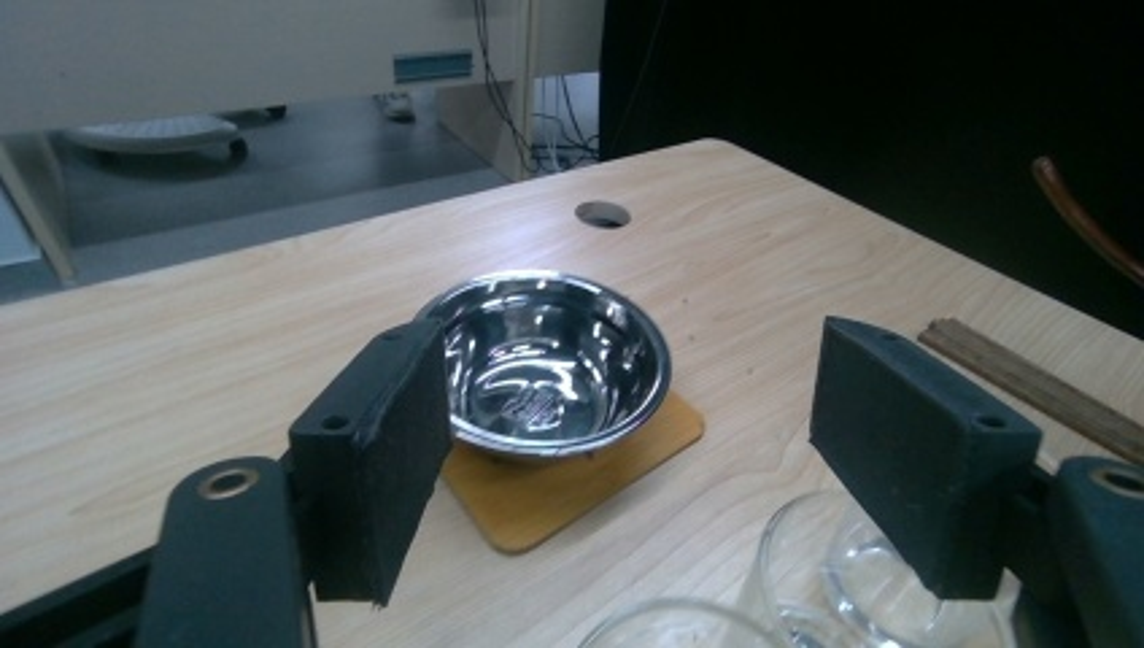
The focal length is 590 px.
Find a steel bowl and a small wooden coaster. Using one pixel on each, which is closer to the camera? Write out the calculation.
Steel bowl: at (557, 357), depth ≈ 33.9 cm
Small wooden coaster: at (522, 498), depth ≈ 28.0 cm
Compare the depths: 28.0 < 33.9
Answer: small wooden coaster
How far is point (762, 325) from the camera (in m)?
0.414
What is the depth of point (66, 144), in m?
1.698
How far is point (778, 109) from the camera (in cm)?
144.4
